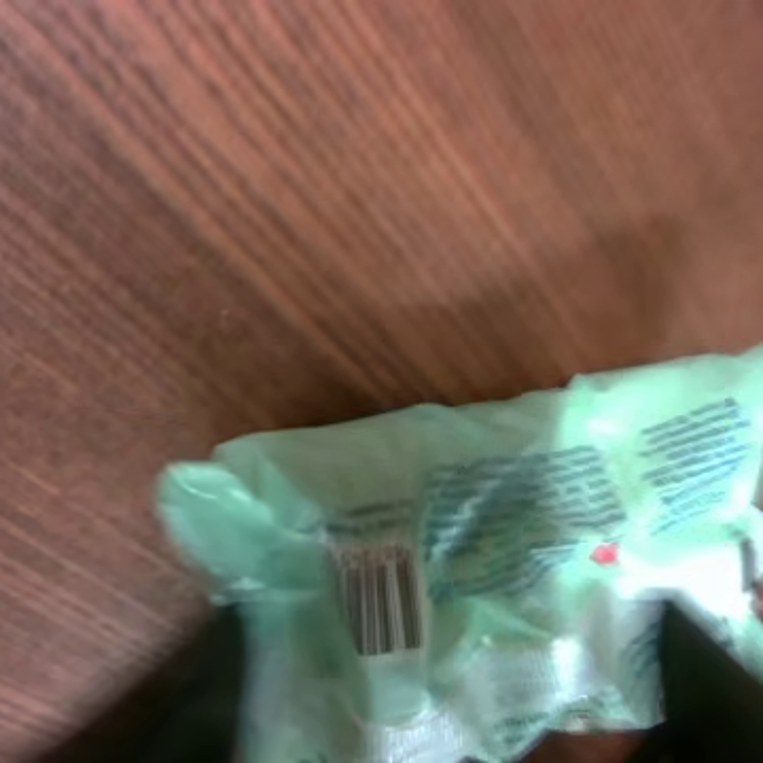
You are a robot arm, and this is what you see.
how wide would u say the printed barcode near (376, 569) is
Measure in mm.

10 mm

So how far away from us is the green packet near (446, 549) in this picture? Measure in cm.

10.3 cm

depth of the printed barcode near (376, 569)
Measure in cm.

10.0 cm

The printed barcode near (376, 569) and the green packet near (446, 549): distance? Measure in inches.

0.4 in

